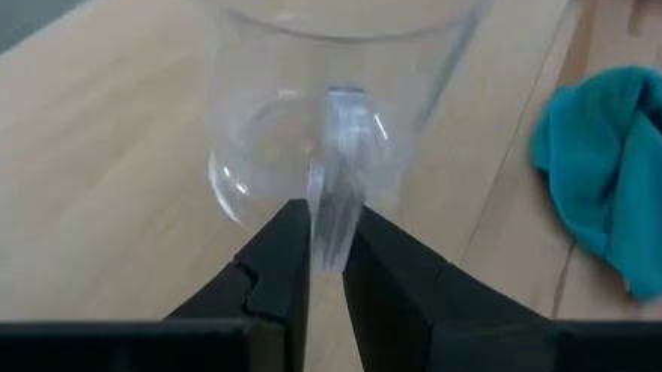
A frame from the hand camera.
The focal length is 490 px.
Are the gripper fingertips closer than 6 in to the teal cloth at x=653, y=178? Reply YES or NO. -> NO
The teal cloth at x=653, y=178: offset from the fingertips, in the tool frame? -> 9.2 in to the right, 3.1 in down, 7.6 in forward
